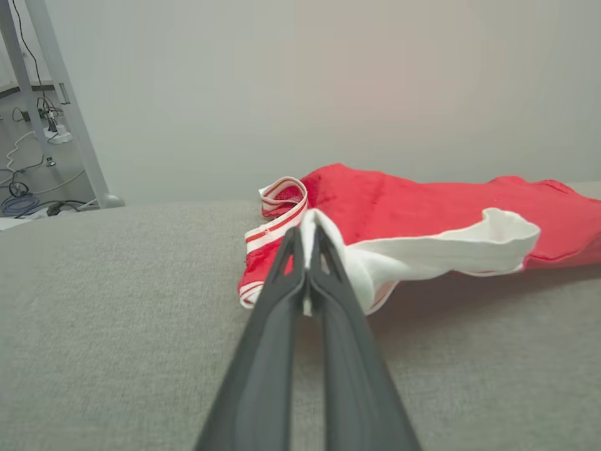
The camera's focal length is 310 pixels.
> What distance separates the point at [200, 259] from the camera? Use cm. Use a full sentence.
The distance between the lens and the point at [200, 259] is 27.2 cm.
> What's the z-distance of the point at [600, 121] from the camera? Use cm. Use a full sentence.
The point at [600, 121] sits 63.2 cm from the camera.
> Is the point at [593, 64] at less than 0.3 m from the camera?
No.
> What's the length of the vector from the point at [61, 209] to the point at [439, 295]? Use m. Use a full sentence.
Measured in 3D, the distance from the point at [61, 209] to the point at [439, 295] is 1.124 m.
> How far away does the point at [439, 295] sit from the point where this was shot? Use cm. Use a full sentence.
Measured from the camera, the point at [439, 295] is 23.9 cm away.
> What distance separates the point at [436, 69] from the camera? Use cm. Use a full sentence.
From where the picture was taken, the point at [436, 69] is about 52.5 cm away.
